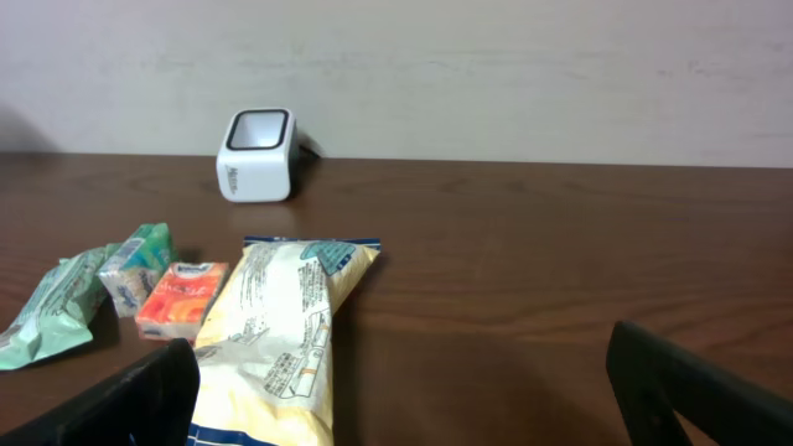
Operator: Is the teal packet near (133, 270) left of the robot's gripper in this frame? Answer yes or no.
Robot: yes
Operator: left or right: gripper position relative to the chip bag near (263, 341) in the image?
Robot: right
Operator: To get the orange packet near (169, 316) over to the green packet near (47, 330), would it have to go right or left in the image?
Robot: left
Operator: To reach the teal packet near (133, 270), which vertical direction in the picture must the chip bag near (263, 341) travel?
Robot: up
